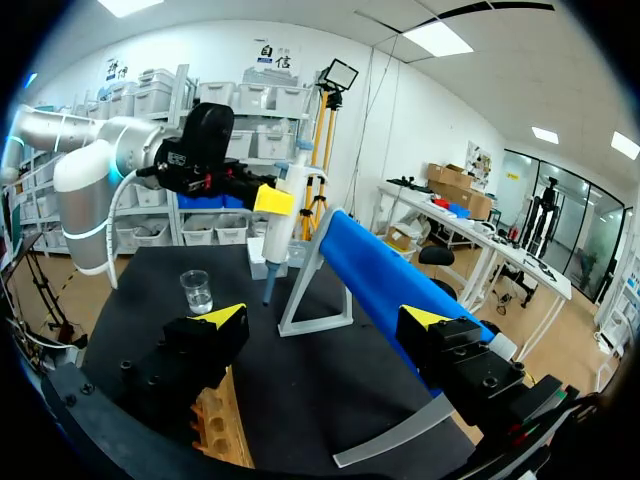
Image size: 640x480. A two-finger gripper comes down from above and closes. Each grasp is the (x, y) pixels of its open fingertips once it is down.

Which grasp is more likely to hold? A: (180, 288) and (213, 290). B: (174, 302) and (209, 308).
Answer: A

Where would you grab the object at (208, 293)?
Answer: [[179, 292], [214, 284]]

